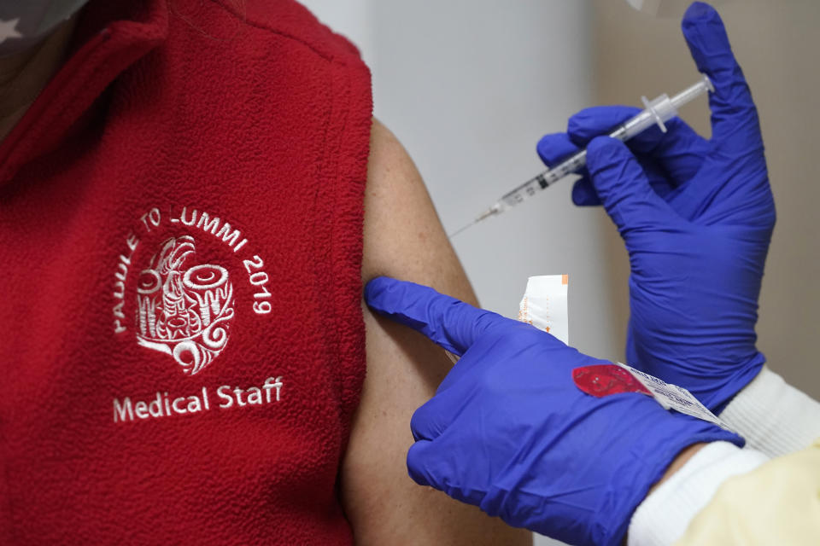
What distance separates the syringe seen at <580, 158> from the camera? Answer: roughly 445 millimeters
closer to camera: the point at <738, 26> or the point at <62, 105>? Answer: the point at <62, 105>
What is the depth value of the point at <349, 141>? Answer: roughly 365 millimeters
Looking at this photo, what's the depth of the point at <245, 292>? Answer: roughly 331 millimeters
